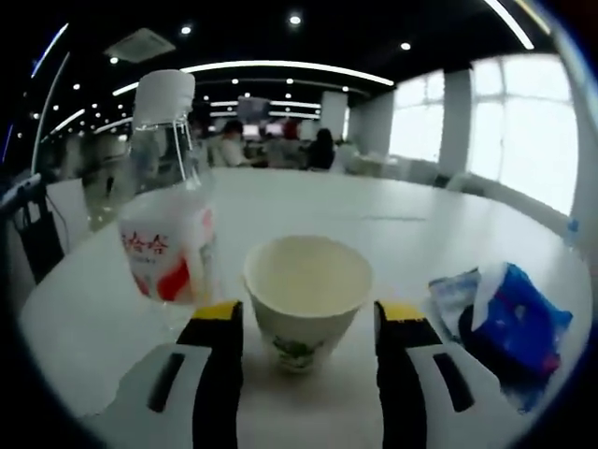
From the camera, how far is the capped bottle at (168, 201), in mm? Return JSON.
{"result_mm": 71}
What's the distance to the cup at (306, 292) from the camera position, in mm? Return JSON.
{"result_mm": 103}
Distance from camera: which is greater, pixel (411, 99) or pixel (363, 270)? Return JSON.
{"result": "pixel (411, 99)"}
Estimate the true distance between pixel (365, 338) and the capped bottle at (168, 201). Measure in mm. Return JSON.
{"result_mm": 169}
Which one is closer up, pixel (441, 232) or pixel (454, 321)? Return JSON.
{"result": "pixel (454, 321)"}
If I'm looking through this camera, how far away is pixel (377, 149), in mm? Return JSON.
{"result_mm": 4565}
